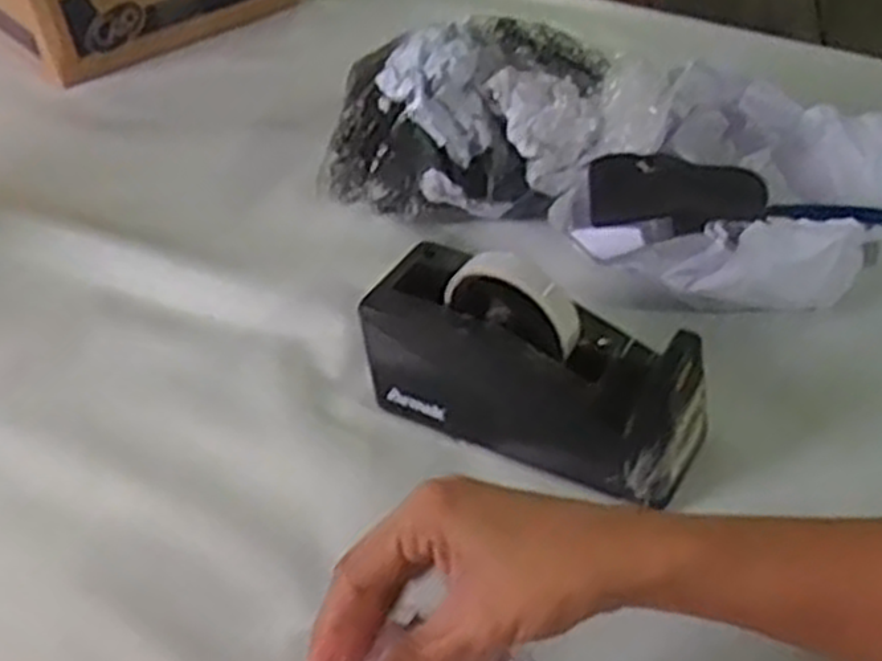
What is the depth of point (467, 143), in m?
0.709
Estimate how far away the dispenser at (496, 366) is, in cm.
60.2
